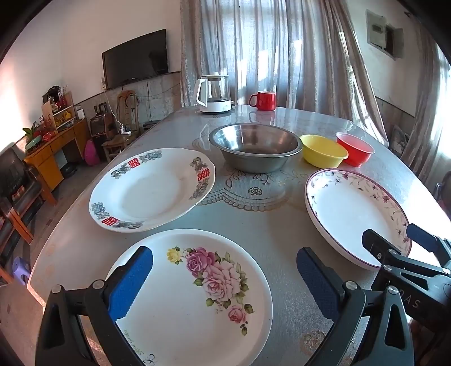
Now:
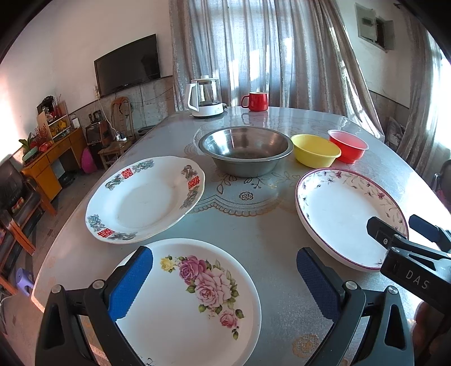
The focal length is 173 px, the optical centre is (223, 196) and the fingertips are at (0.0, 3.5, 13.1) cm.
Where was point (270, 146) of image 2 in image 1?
[279, 144]
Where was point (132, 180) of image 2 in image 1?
[139, 170]
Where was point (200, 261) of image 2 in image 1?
[209, 254]
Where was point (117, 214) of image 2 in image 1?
[122, 203]
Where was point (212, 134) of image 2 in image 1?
[222, 128]
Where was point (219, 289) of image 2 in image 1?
[228, 283]
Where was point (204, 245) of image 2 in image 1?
[214, 237]
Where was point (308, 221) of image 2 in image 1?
[318, 219]
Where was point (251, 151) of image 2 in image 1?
[260, 148]
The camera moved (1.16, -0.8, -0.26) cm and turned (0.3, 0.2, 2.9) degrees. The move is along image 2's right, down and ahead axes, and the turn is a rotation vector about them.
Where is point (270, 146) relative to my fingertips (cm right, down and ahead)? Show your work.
Match in image 1: (279, 144)
Lens distortion: small
Corrected for the turn = (279, 144) rotated by (-0.3, -0.2, -2.9) degrees = (276, 142)
Parallax in x = 276 − 270 = 6 px, too small to triangulate
Depth ≈ 33.0 cm
Right of the camera ≈ 9.5 cm
Down from the camera ≈ -10.1 cm
From the fingertips = (right, down, depth) − fingertips = (9.5, -10.1, 33.0) − (0.0, 3.5, 13.1) = (9.5, -13.6, 19.9) cm
Between the fingers? no
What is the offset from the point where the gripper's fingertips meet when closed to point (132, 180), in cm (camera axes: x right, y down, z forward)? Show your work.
Match in image 1: (139, 170)
Lens distortion: too large to triangulate
Depth ≈ 27.9 cm
Right of the camera ≈ -16.3 cm
Down from the camera ≈ -2.9 cm
From the fingertips = (right, down, depth) − fingertips = (-16.3, -2.9, 27.9) − (0.0, 3.5, 13.1) = (-16.3, -6.4, 14.8) cm
Between the fingers? no
